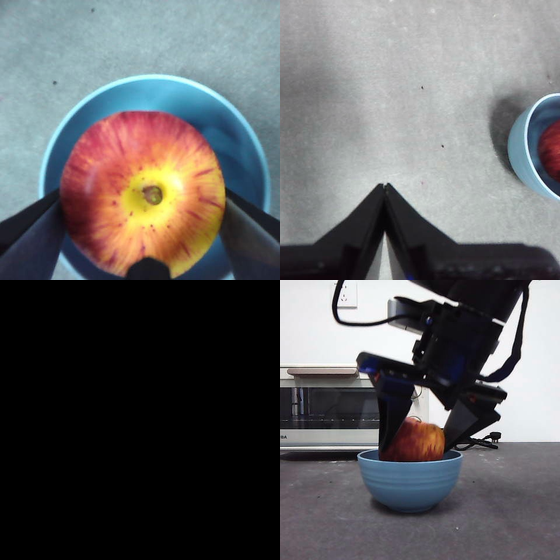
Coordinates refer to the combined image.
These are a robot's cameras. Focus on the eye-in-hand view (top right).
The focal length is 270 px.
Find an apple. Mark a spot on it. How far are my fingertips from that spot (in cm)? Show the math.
Where the fingertips would meet: pixel (386, 202), depth ~ 12.3 cm
Apple: pixel (555, 149), depth ~ 30.0 cm
Ahead = object depth - fingertip depth = 30.0 - 12.3 = 17.7 cm
Right of the fingertips ~ 18.8 cm
Down from the fingertips ~ -1.7 cm
Straight-line distance = sqrt(ahead**2 + right**2 + down**2) = sqrt(17.7**2 + 18.8**2 + (-1.7)**2) = 25.9 cm
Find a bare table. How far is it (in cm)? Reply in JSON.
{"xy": [338, 83], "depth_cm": 29.0}
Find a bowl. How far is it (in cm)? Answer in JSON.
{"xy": [525, 149], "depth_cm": 26.9}
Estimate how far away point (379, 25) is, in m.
0.318
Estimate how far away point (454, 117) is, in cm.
31.9
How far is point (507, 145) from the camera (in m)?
0.331
